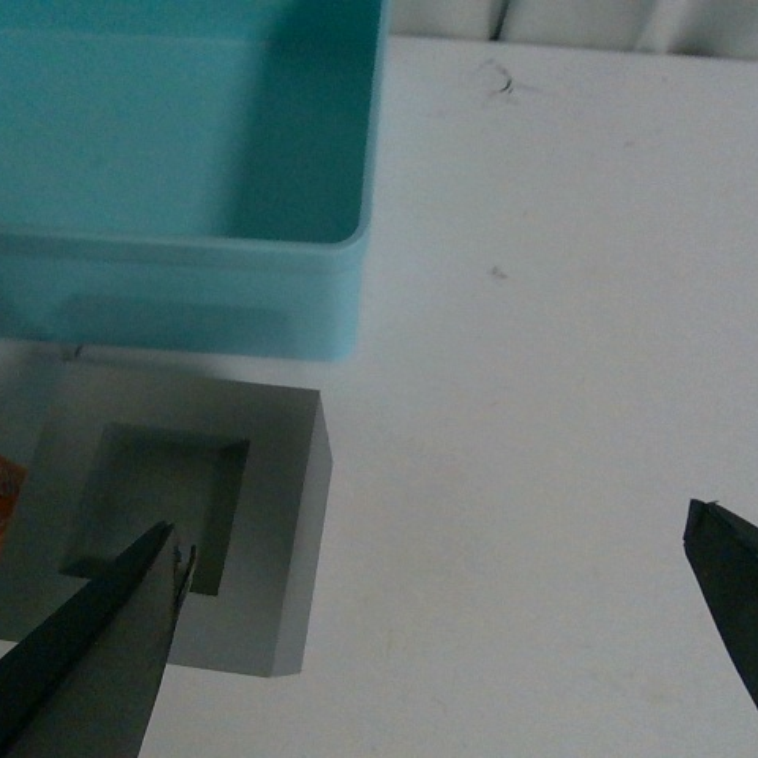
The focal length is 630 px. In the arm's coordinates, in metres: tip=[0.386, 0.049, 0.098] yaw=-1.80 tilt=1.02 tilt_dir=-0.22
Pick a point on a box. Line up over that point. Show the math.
Box: at (109, 172)
Going straight down, the gripper lands at: (382, 646)
Offset right in the image: about -0.154 m
Offset up in the image: about 0.245 m
Image right, in the arm's axes = (cos(yaw), sin(yaw)) = (cos(-1.80), sin(-1.80)) = (-0.227, -0.974)
Image up, in the arm's axes = (-sin(yaw), cos(yaw)) = (0.974, -0.227)
Move = offset right * image right + offset up * image up = -0.154 * (-0.227, -0.974) + 0.245 * (0.974, -0.227) = (0.274, 0.094) m
Goal = tip + move = (0.386, 0.049) + (0.274, 0.094) = (0.660, 0.143) m
Length of the move = sqrt(0.274^2 + 0.094^2) = 0.290 m
Lined up before moving (within 0.02 m)? 0.290 >= 0.02, so no
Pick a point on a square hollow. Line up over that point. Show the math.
Square hollow: at (152, 474)
Going straight down, the gripper lands at: (382, 646)
Offset right in the image: about -0.078 m
Offset up in the image: about 0.044 m
Image right, in the arm's axes = (cos(yaw), sin(yaw)) = (cos(-1.80), sin(-1.80)) = (-0.227, -0.974)
Image up, in the arm's axes = (-sin(yaw), cos(yaw)) = (0.974, -0.227)
Move = offset right * image right + offset up * image up = -0.078 * (-0.227, -0.974) + 0.044 * (0.974, -0.227) = (0.061, 0.066) m
Goal = tip + move = (0.386, 0.049) + (0.061, 0.066) = (0.447, 0.115) m
Length of the move = sqrt(0.061^2 + 0.066^2) = 0.090 m
Lined up before moving (within 0.02 m)? 0.090 >= 0.02, so no
